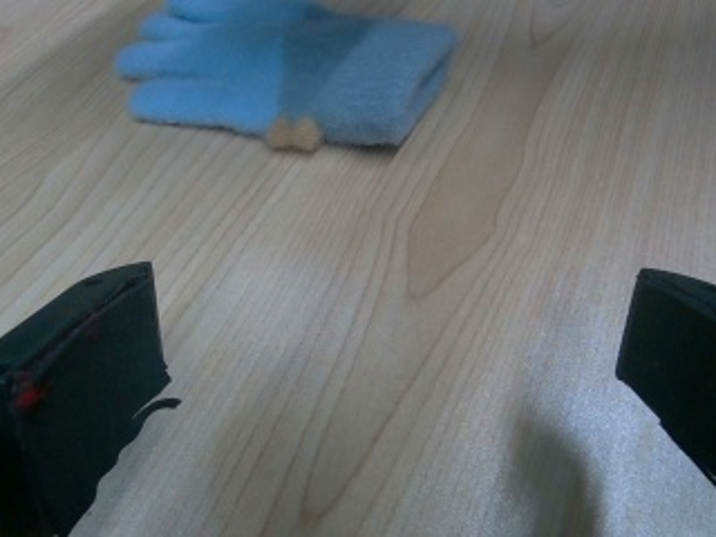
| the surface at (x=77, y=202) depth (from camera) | 0.153 metres |
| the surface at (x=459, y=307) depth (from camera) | 0.127 metres |
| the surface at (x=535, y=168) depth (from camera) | 0.154 metres |
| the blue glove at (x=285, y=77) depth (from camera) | 0.166 metres |
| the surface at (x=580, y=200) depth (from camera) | 0.146 metres |
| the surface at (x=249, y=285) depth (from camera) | 0.133 metres |
